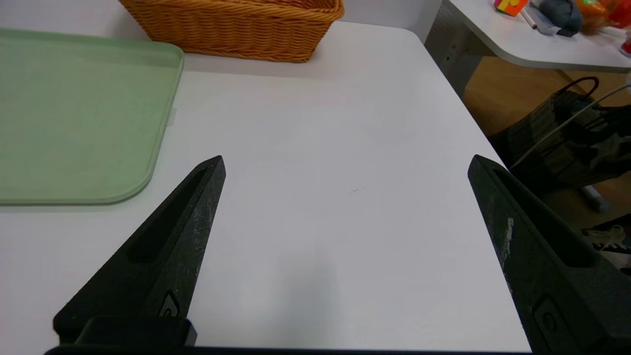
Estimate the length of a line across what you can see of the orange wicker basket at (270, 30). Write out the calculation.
Physical size ~ 23.8 cm
Edges: (145, 31), (327, 31)
Apparent size = 327 - 145 = 182 px
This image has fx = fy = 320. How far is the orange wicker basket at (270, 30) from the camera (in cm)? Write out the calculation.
Depth = focal length * physical size / apparent size = 320 * 23.8 / 182 = 41.8 cm
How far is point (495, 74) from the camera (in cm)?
213.2
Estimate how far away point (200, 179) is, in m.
0.103
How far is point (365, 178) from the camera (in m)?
0.340
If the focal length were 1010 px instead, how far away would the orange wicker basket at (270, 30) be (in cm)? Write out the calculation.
Depth = focal length * physical size / apparent size = 1010 * 23.8 / 182 = 132.1 cm
